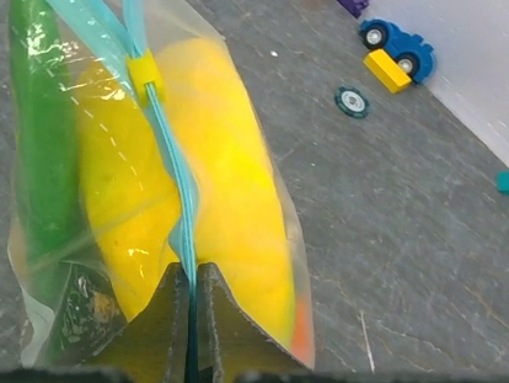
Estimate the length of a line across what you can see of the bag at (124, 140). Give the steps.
Physical size ≈ 8.8 cm
Edge pixels: (16, 141), (263, 139)
Apparent size = √((263 - 16)² + (141 - 139)²) = 247 px
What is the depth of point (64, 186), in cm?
18.4
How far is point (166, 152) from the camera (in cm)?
15.4
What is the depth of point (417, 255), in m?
0.47
